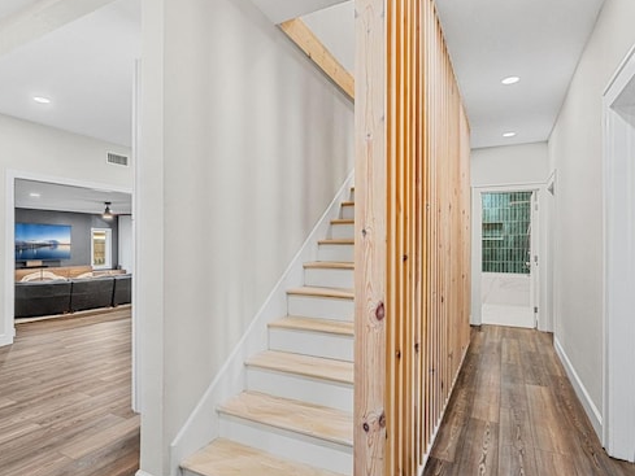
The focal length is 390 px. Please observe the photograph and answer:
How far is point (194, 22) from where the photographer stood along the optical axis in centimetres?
190

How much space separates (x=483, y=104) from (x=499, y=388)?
283 cm

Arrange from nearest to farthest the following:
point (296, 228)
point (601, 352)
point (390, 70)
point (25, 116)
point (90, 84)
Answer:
point (390, 70), point (601, 352), point (296, 228), point (90, 84), point (25, 116)

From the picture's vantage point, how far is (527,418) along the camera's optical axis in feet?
8.56

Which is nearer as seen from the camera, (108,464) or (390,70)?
(390,70)

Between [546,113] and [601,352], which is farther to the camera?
[546,113]

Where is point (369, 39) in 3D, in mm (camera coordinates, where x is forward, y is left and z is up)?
(1321, -172, 668)

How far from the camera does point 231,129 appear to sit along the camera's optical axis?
2.21m

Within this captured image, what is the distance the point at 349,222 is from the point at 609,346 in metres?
2.01

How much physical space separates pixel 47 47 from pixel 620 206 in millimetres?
4015

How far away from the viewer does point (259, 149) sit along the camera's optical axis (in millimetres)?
2502

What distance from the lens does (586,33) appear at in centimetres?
279

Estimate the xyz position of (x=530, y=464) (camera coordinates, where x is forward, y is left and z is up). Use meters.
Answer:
(2.06, -1.12, -1.20)

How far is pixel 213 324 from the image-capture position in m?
2.03

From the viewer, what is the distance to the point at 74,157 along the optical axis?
500 cm

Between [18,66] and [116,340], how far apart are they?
3009 millimetres

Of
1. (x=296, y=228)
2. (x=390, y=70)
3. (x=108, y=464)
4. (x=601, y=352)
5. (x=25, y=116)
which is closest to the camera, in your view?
(x=390, y=70)

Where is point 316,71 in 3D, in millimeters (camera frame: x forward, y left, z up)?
(3354, 18, 1428)

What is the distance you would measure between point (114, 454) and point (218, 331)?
890mm

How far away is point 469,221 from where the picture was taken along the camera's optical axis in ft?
16.3

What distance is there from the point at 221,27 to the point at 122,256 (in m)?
12.2

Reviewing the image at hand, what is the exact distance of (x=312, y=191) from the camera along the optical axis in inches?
130

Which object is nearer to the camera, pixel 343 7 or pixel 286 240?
pixel 286 240
